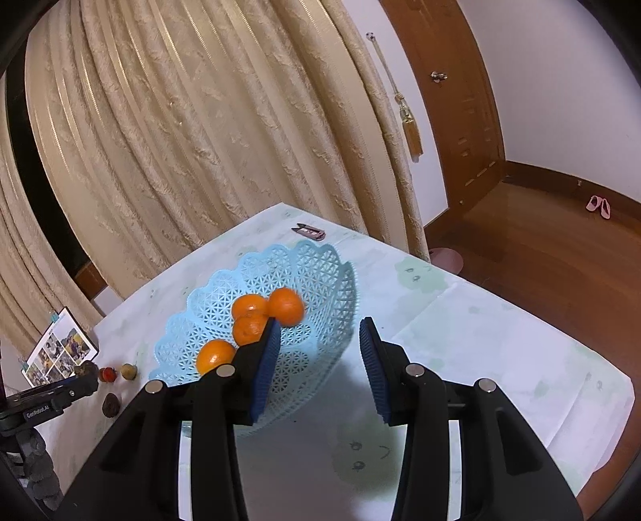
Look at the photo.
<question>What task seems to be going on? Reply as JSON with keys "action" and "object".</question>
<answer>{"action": "picking or placing", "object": "orange fruit"}</answer>
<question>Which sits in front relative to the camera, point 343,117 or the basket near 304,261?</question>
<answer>The basket near 304,261</answer>
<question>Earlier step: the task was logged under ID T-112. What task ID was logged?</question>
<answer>T-112</answer>
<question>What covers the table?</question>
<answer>a pale patterned tablecloth</answer>
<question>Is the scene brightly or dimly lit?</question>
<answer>fairly brightly lit</answer>
